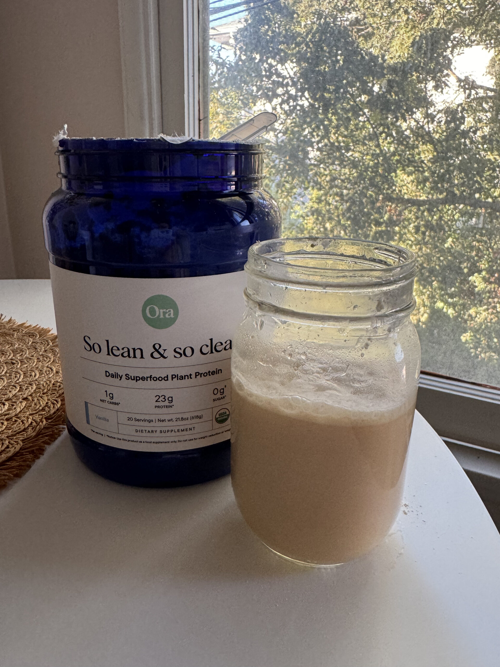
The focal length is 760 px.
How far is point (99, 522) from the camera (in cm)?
35.5
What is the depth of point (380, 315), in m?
0.31
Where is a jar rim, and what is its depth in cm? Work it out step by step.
Pixel: (331, 261)
Edges: (249, 259), (417, 265)
Size in pixels = √((417 - 249)² + (265 - 259)²) = 168 px
True size ≈ 7.8 cm
Depth = focal length × true size / size in pixels = 760 × 7.8 / 168 = 35.3 cm
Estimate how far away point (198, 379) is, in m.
0.35
